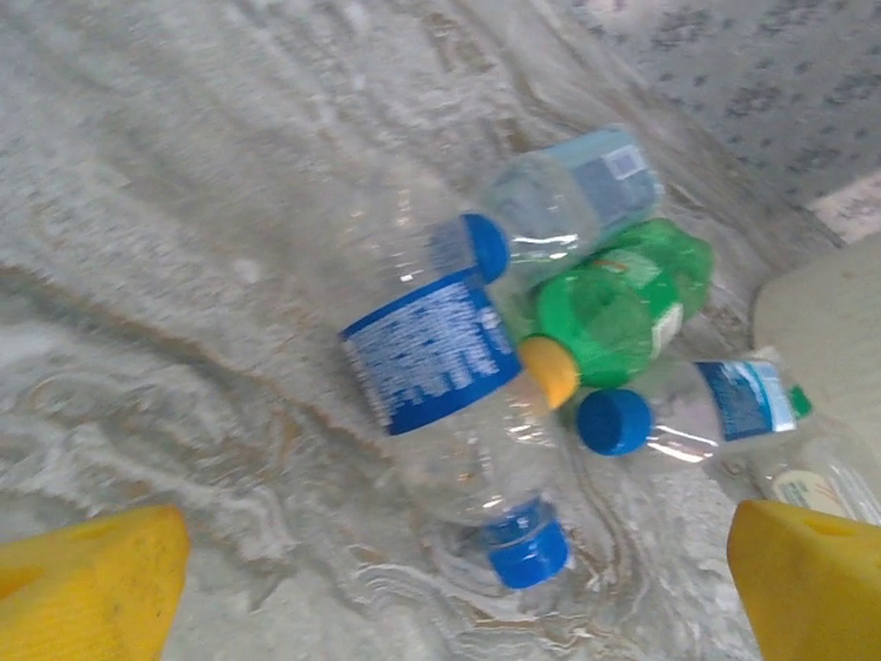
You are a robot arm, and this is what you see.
Prompt: If someone viewed this photo upside down, would the blue-labelled bottle located at (472, 427) look lower than the green bottle located at (610, 313) to them?
Response: No

Prompt: Would the horizontal pixel coordinate of the centre be smaller than that of the green bottle located at (610, 313)?
Response: Yes

Prompt: Would a gripper entering from the right border of the photo reach the green bottle located at (610, 313) sooner than one entering from the left border?
Response: Yes

